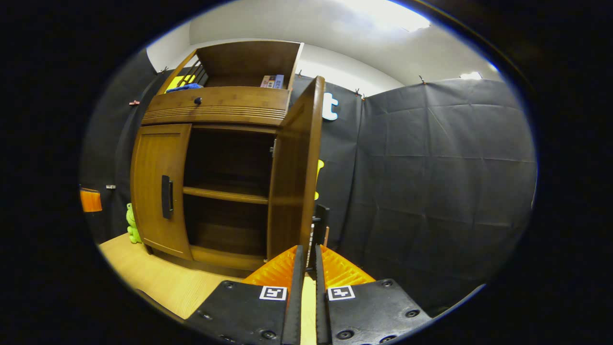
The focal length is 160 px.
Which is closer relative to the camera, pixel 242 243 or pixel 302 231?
pixel 302 231

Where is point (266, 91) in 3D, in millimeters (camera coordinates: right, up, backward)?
(-127, 291, -414)

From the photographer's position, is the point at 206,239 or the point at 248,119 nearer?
the point at 248,119

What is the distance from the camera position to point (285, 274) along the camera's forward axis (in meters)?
0.083

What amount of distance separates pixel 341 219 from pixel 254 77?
1.328 meters

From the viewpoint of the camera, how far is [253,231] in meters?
0.733

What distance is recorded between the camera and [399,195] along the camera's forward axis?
798 millimetres

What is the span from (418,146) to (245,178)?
1002 millimetres

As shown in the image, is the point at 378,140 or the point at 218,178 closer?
the point at 218,178

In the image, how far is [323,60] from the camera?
122.1 centimetres

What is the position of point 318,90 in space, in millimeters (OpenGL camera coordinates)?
(13, 107, -154)

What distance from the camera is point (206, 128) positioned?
0.377 metres

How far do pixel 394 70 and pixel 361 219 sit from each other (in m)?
2.273

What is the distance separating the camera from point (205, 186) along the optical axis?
18.73 inches

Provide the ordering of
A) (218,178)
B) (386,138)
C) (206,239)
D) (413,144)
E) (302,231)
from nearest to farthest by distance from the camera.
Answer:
(302,231) → (206,239) → (218,178) → (413,144) → (386,138)

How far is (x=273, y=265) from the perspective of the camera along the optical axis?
94 mm

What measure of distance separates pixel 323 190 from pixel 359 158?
1.308 feet

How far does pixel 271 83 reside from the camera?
653 mm

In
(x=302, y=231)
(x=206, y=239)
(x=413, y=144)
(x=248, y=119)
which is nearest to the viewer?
(x=302, y=231)

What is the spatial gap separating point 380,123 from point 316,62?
3.248 ft

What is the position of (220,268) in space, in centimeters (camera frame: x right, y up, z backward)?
(-36.4, -45.5, -45.4)

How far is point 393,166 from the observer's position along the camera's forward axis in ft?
2.868

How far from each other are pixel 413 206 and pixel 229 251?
95.5 centimetres
